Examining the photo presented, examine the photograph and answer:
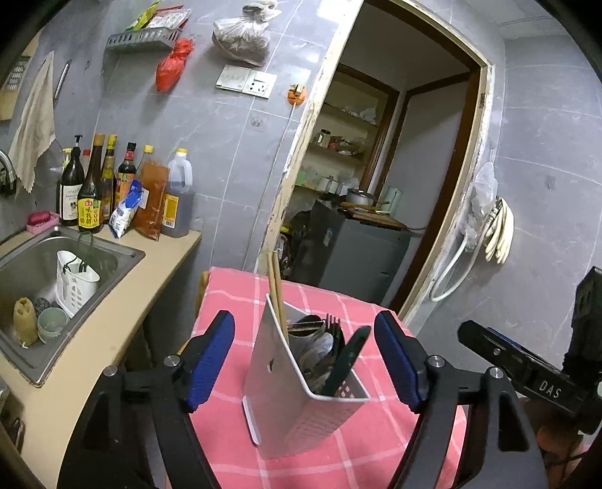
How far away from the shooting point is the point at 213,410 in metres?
0.21

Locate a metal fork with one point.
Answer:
(331, 324)

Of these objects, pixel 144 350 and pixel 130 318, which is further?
pixel 144 350

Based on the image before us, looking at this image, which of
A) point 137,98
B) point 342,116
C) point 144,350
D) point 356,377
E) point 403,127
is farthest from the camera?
point 342,116

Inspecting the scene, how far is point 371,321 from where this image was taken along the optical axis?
20.83 inches

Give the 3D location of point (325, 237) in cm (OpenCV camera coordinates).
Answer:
(13.1, -9.4, 129.5)

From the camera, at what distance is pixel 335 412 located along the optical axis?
147mm

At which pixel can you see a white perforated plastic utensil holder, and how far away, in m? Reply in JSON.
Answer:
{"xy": [297, 391], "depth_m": 0.135}

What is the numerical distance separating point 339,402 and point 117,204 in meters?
0.77

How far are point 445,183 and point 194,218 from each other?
1.04 meters

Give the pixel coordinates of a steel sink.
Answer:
(36, 263)

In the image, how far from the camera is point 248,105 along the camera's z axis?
1.858ft

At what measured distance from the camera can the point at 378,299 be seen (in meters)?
1.40

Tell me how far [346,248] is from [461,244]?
0.59 m

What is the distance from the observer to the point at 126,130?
510 millimetres

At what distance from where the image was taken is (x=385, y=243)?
124.2 centimetres

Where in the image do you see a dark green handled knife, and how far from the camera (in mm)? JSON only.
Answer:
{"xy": [348, 357], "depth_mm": 188}

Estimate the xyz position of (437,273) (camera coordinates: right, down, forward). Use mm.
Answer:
(607, 87, 907)

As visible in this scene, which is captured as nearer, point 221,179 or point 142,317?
point 142,317

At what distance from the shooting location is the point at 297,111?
602mm

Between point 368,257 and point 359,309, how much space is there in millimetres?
736
